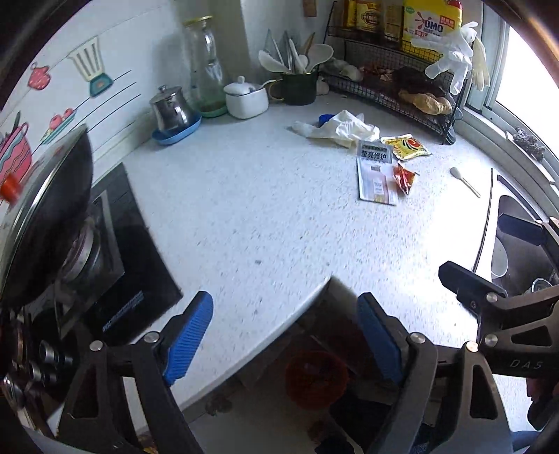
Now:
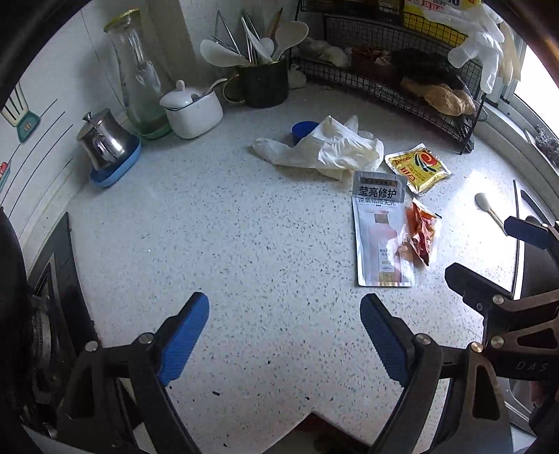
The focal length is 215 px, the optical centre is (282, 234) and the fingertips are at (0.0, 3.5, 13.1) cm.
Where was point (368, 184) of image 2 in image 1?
[367, 149]
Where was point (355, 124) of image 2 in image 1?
[362, 118]
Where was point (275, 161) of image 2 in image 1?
[306, 134]
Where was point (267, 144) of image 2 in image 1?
[302, 124]
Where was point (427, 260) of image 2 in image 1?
[407, 193]
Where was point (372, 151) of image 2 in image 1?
[371, 131]
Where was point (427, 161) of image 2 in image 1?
[412, 144]
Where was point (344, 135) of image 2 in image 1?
[353, 120]
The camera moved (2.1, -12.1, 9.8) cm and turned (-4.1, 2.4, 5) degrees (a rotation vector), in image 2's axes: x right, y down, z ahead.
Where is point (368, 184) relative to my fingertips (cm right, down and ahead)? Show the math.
Match in image 1: (367, 149)
Lens distortion: too large to triangulate
Depth by eye: about 21.2 cm
Right of the camera: about 9.2 cm
Down from the camera: about -5.4 cm
From the fingertips = (right, down, depth) - fingertips = (9.2, -5.4, 21.2) - (0.0, 3.5, 13.1) = (9.2, -8.9, 8.1) cm
Between the fingers? no
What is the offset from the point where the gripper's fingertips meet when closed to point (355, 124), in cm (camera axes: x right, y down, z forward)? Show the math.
Match in image 1: (362, 118)
Lens distortion: too large to triangulate
Depth by eye: about 26.5 cm
Right of the camera: about 10.5 cm
Down from the camera: about -15.7 cm
From the fingertips = (right, down, depth) - fingertips = (10.5, -15.7, 26.5) - (0.0, 3.5, 13.1) = (10.5, -19.2, 13.4) cm
Between the fingers? no
